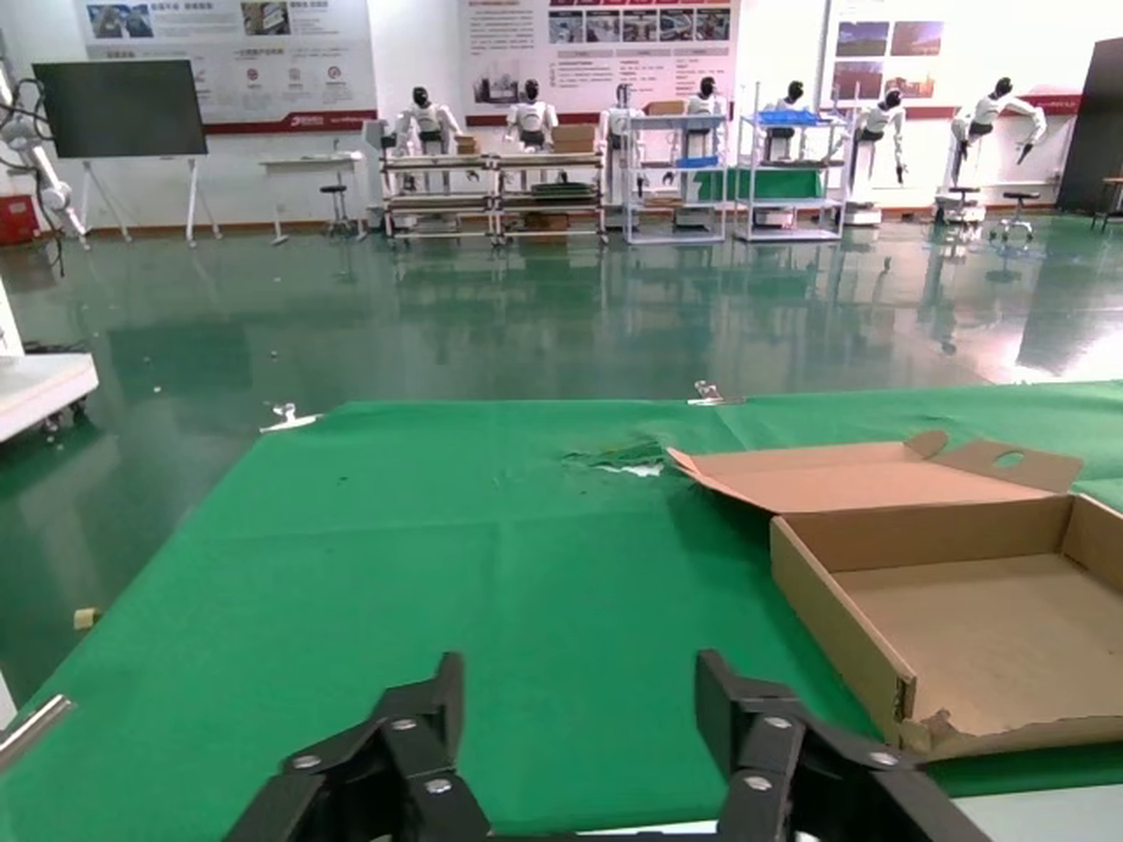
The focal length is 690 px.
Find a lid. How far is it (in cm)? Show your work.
Position in the image: (915, 472)
Edges: (697, 481), (1075, 459)
Apparent size = √((1075 - 697)² + (481 - 459)²) = 379 px
Real size ≈ 32.6 cm
Depth = focal length × real size / apparent size = 690 × 32.6 / 379 = 59.4 cm
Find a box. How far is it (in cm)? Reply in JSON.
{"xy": [953, 583], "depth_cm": 51.8}
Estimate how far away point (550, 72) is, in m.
5.456
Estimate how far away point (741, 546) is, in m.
0.575
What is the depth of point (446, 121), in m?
5.073
